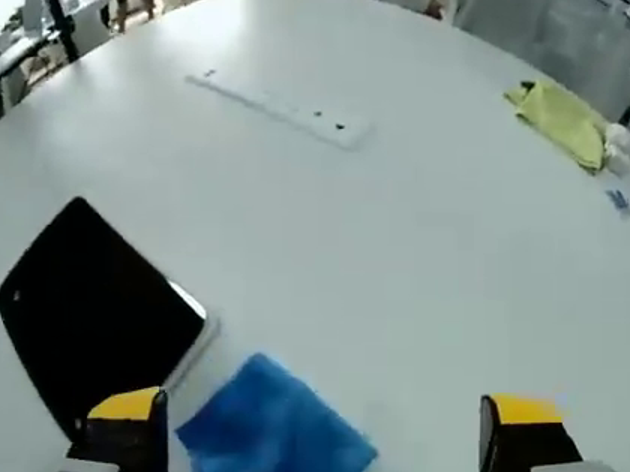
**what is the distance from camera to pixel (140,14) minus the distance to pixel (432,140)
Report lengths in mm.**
~2893 mm.

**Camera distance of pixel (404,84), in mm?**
~412 mm.

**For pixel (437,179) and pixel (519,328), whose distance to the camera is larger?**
Pixel (437,179).

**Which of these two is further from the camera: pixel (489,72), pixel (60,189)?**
Pixel (489,72).

